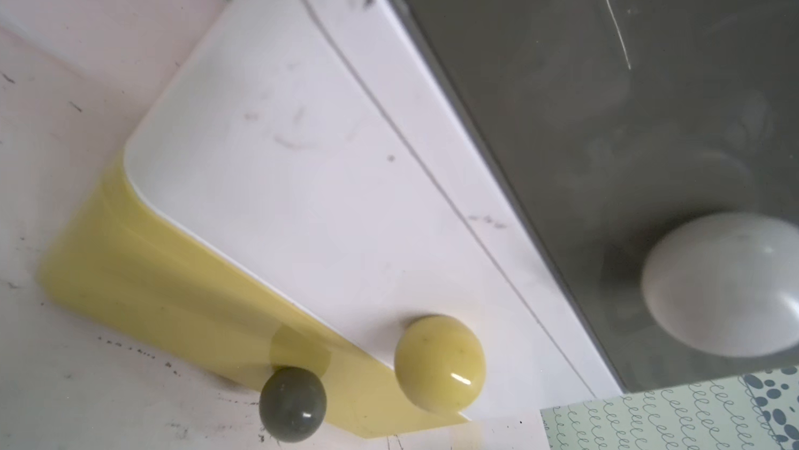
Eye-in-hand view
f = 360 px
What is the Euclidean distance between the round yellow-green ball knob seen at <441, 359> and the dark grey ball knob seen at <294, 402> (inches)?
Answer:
Roughly 2.6 inches.
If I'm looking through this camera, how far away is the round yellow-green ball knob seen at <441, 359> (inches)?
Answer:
Roughly 4.1 inches.
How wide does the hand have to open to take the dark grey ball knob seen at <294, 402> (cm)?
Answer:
Roughly 2.7 centimeters.
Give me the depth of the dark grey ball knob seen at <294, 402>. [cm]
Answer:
Roughly 14.2 centimeters.
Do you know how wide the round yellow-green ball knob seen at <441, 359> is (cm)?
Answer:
Roughly 2.7 centimeters.
